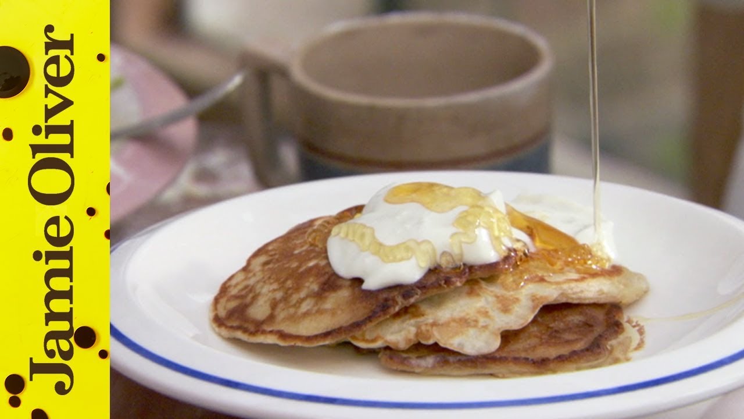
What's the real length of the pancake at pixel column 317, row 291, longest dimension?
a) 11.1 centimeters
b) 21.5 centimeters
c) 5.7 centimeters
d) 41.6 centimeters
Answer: a
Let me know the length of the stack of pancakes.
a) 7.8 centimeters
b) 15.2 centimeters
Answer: b
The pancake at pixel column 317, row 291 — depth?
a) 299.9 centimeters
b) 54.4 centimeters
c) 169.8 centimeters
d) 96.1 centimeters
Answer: b
